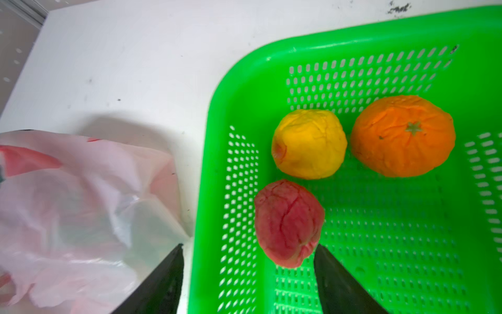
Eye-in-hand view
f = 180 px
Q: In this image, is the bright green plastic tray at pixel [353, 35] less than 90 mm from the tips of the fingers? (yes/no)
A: No
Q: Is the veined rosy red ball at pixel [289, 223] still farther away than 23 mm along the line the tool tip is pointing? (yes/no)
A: Yes
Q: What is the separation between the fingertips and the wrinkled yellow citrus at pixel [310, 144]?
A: The wrinkled yellow citrus at pixel [310, 144] is located 97 mm from the end effector's fingertips.
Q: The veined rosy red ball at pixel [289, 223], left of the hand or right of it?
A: Measured against the claw, the veined rosy red ball at pixel [289, 223] lies right.
